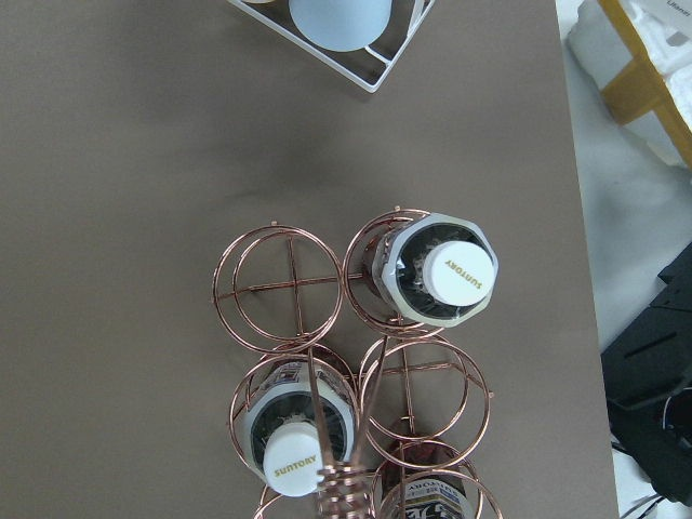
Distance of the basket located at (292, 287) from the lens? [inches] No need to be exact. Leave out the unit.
18
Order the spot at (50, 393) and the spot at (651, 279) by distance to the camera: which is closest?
spot at (50, 393)
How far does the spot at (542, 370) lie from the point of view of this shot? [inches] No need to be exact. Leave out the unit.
18
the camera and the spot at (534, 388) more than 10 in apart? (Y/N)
Y.
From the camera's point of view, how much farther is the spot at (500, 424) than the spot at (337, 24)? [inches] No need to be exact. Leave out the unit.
4
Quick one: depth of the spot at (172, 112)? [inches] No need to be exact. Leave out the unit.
18
